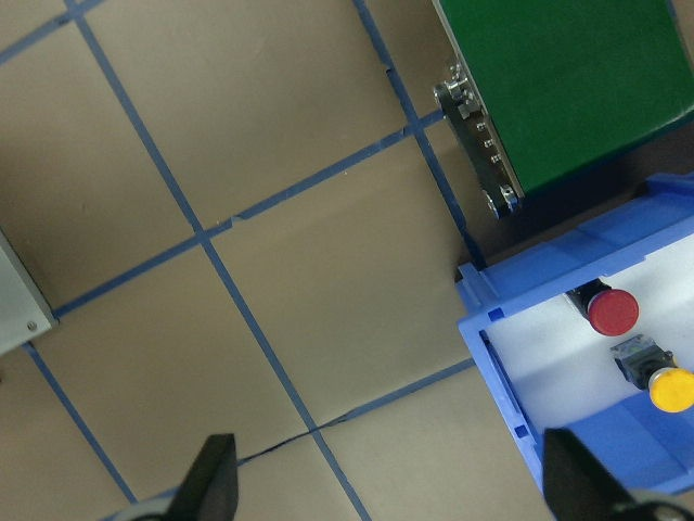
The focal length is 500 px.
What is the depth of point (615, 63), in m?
0.39
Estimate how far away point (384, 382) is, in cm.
53.6
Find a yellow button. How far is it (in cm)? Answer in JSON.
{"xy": [670, 385], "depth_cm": 40.6}
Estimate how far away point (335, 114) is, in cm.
48.0
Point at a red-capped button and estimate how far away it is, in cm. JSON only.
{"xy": [613, 308], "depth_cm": 39.4}
